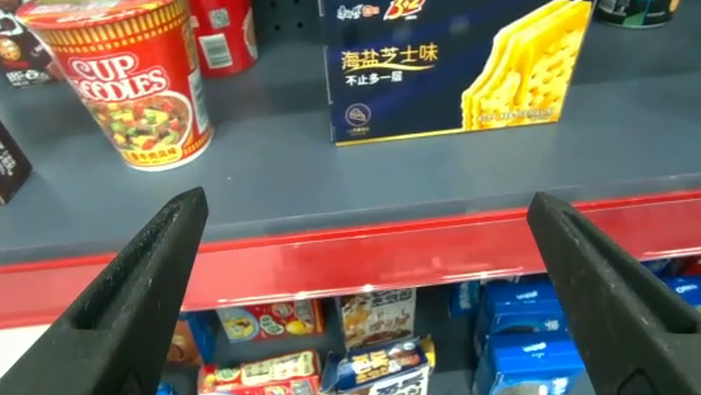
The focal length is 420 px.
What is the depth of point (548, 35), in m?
0.26
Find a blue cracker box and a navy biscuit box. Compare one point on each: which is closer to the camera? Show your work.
Blue cracker box: pixel (531, 365), depth ≈ 47.7 cm
Navy biscuit box: pixel (449, 63), depth ≈ 26.2 cm
Depths: 26.2 < 47.7
Answer: navy biscuit box
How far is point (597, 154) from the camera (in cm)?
27.1
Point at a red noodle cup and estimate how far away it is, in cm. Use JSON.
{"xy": [115, 36], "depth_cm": 22.1}
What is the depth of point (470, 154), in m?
0.28
